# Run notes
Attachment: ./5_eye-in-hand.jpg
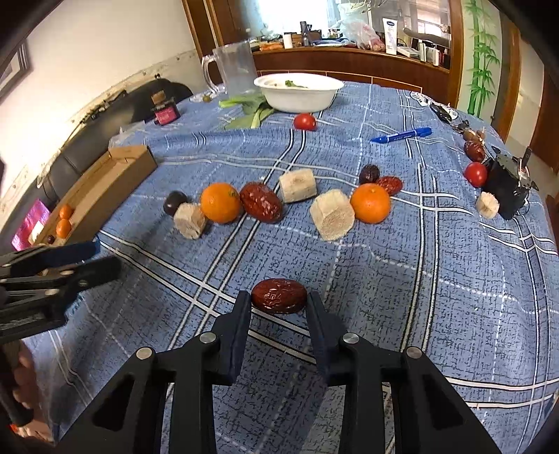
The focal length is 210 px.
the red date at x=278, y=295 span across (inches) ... 0.8
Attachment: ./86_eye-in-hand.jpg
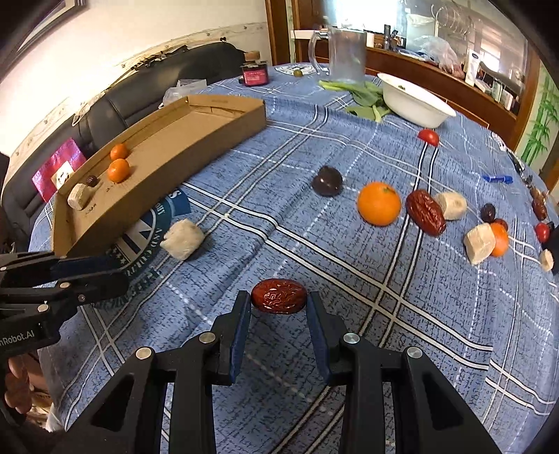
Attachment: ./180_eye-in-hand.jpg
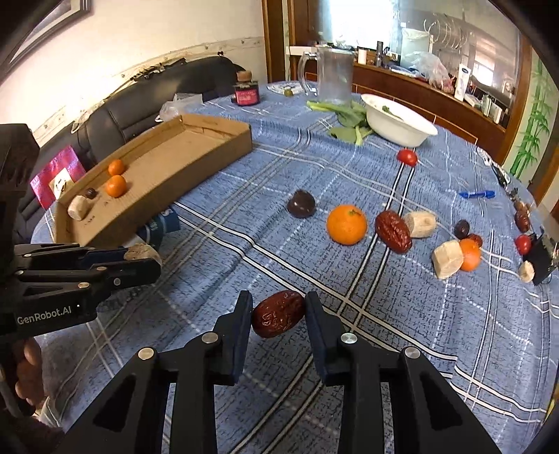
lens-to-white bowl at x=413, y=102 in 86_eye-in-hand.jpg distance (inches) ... 8.6
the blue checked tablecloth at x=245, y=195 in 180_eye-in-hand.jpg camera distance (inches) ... 9.0
